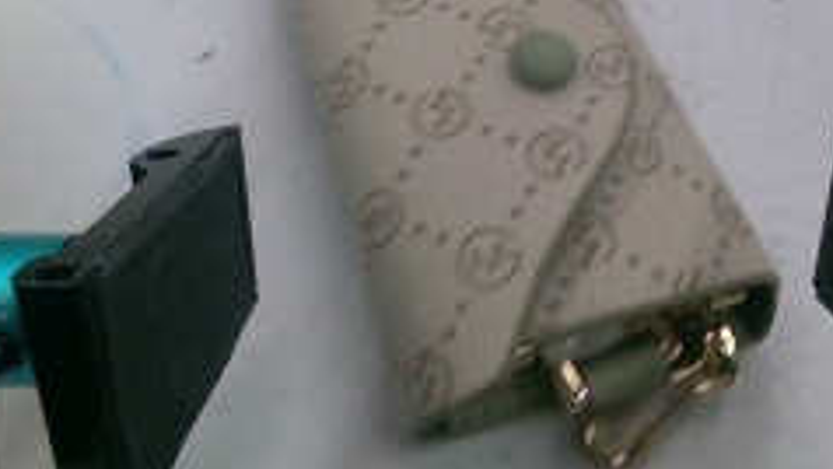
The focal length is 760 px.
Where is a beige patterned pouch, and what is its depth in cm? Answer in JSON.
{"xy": [575, 285], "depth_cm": 10.3}
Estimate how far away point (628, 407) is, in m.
0.12
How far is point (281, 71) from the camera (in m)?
0.15
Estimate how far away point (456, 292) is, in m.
0.10
